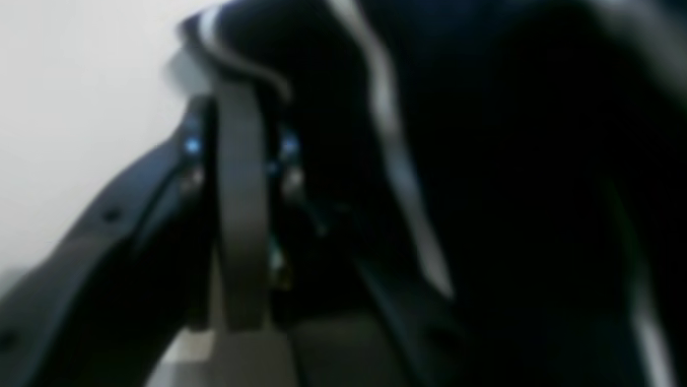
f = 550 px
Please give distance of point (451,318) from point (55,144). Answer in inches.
3.3 inches
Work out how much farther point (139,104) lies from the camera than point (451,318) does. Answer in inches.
1.5 inches
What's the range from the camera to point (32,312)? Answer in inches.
2.4 inches
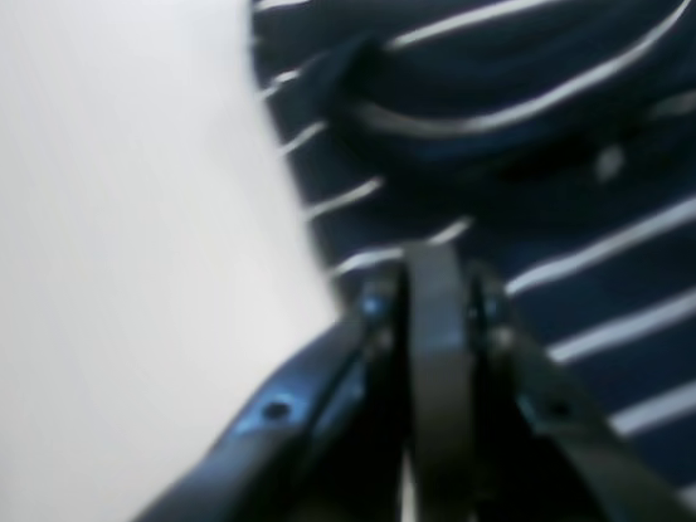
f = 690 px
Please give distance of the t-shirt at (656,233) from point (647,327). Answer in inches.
1.4 inches
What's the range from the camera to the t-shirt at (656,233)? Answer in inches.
9.0 inches
